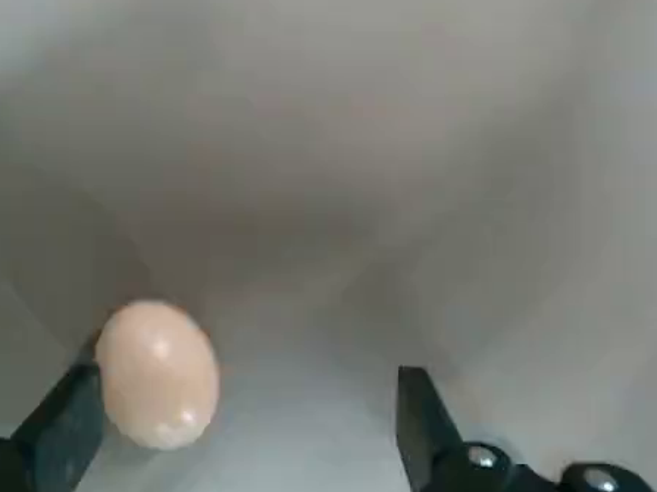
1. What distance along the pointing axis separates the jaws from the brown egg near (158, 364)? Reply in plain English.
The forward offset of the brown egg near (158, 364) from the gripper's fingertips along the approach axis is 17 millimetres.
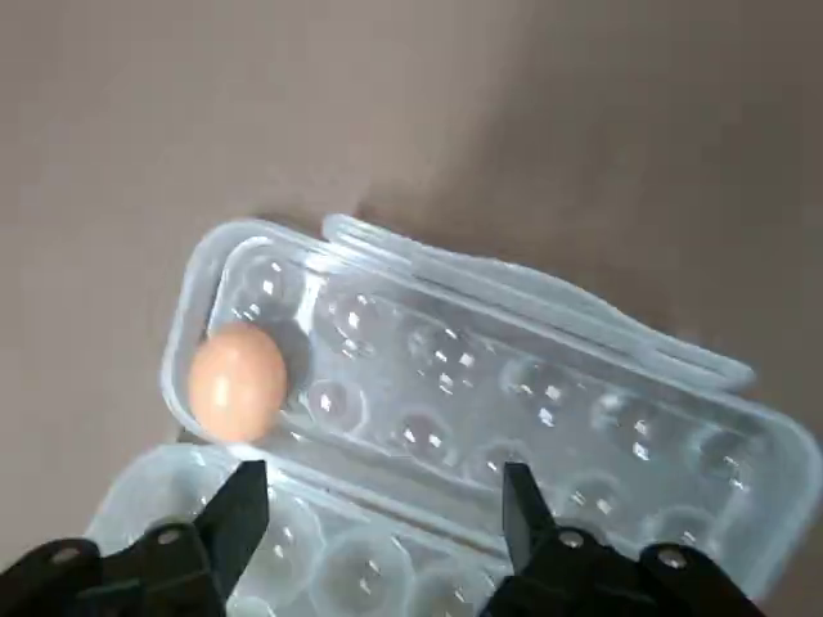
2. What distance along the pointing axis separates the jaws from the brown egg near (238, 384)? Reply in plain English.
The forward offset of the brown egg near (238, 384) from the gripper's fingertips along the approach axis is 60 millimetres.
